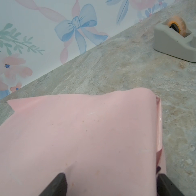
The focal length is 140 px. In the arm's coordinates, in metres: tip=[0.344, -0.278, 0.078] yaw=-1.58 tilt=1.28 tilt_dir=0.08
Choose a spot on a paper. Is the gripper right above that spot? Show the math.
Paper: pixel (69, 141)
Where the gripper would land: (111, 181)
Error right in the picture: about -0.038 m
Error up in the picture: about 0.033 m
Picture right, in the arm's axes = (cos(yaw), sin(yaw)) = (cos(-1.58), sin(-1.58)) = (-0.009, -1.000)
Picture up, in the arm's axes = (-sin(yaw), cos(yaw)) = (1.000, -0.009)
Move = error right * picture right + error up * picture up = -0.038 * (-0.009, -1.000) + 0.033 * (1.000, -0.009) = (0.033, 0.038) m
Goal = tip + move = (0.344, -0.278) + (0.033, 0.038) = (0.377, -0.240) m
Length of the move = sqrt(0.033^2 + 0.038^2) = 0.050 m
Lined up (within 0.02 m)? 0.050 >= 0.02, so no
